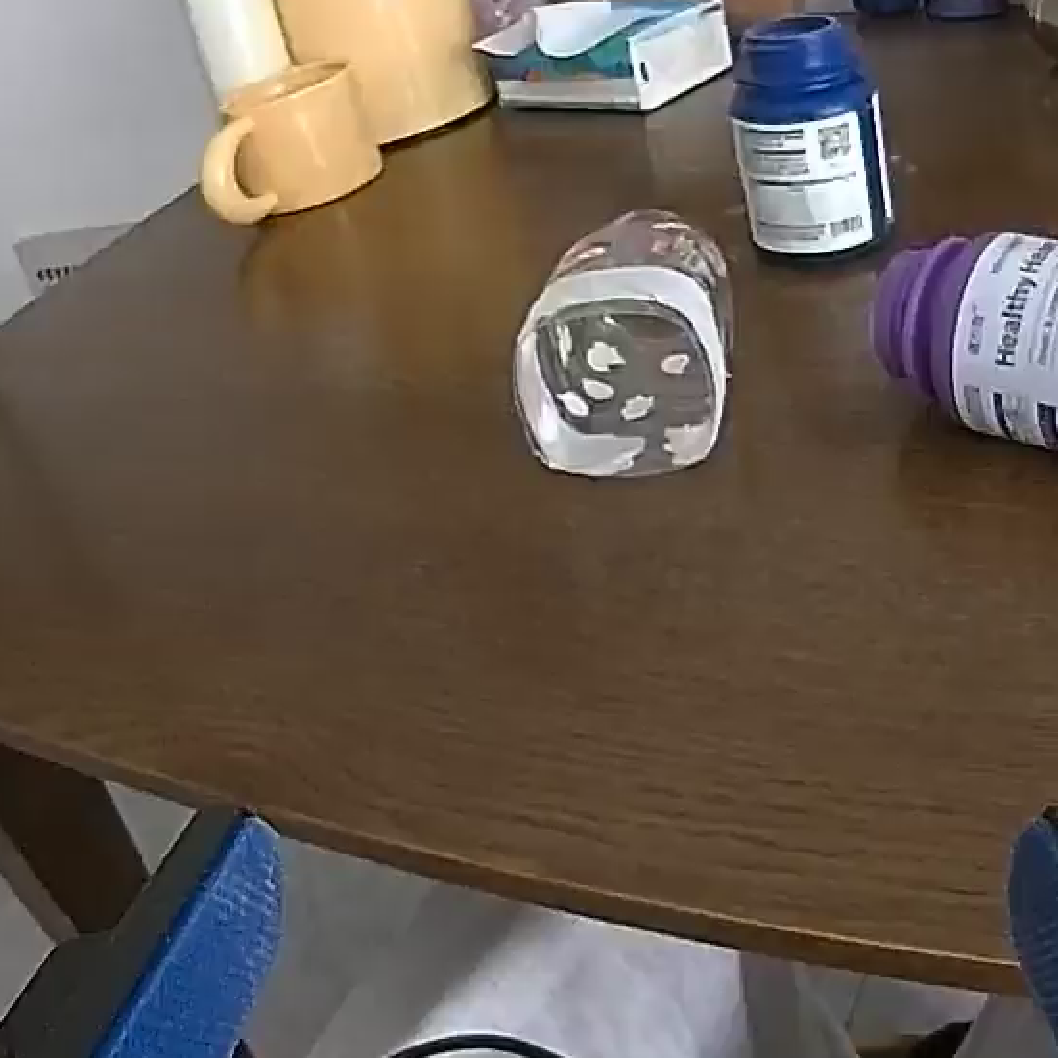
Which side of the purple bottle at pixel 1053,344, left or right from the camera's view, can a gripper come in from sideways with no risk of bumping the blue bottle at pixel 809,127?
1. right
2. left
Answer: 1
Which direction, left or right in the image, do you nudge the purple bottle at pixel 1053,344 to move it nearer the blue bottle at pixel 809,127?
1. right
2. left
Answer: 2
